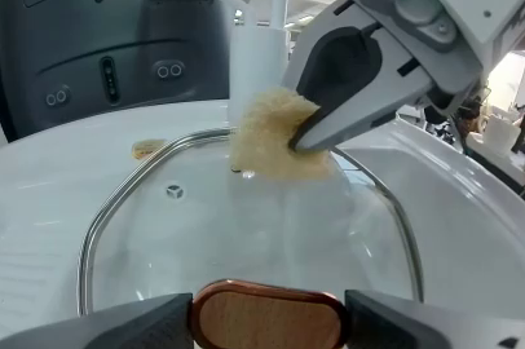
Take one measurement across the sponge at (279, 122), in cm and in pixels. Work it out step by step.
Physical span: about 6.4 cm
Edges: (278, 88), (283, 180)
Span in the image = sqrt((283 - 278)^2 + (180 - 88)^2) = 92 px
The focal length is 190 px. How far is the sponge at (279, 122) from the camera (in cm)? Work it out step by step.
Distance from the camera = focal length * physical span / span in the image = 190 * 6.4 / 92 = 13.2 cm
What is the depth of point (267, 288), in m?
0.078
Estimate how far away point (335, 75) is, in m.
0.133
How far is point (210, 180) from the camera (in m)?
0.199
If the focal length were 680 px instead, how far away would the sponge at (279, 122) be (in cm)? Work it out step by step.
Distance from the camera = focal length * physical span / span in the image = 680 * 6.4 / 92 = 47.3 cm
